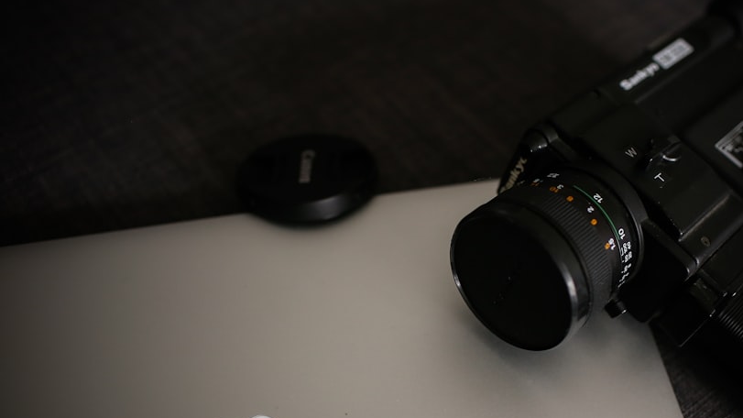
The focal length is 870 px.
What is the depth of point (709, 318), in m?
0.38
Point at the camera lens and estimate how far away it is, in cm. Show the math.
Pixel: (545, 257)
Opposite edges: (470, 306), (624, 205)
Apparent size = sqrt((624 - 470)**2 + (306 - 205)**2) = 184 px
Actual size ~ 7.5 cm
Depth = focal length * actual size / apparent size = 870 * 7.5 / 184 = 35.5 cm
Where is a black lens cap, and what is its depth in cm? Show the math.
Pixel: (307, 178)
Opposite edges: (239, 185), (376, 172)
Apparent size = sqrt((376 - 239)**2 + (185 - 172)**2) = 138 px
Actual size ~ 6.7 cm
Depth = focal length * actual size / apparent size = 870 * 6.7 / 138 = 42.2 cm
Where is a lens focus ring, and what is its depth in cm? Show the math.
Pixel: (573, 233)
Opposite edges: (532, 186), (610, 292)
Apparent size = sqrt((610 - 532)**2 + (292 - 186)**2) = 132 px
Actual size ~ 5.3 cm
Depth = focal length * actual size / apparent size = 870 * 5.3 / 132 = 34.9 cm
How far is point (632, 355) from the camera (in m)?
0.39
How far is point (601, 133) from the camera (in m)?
0.39
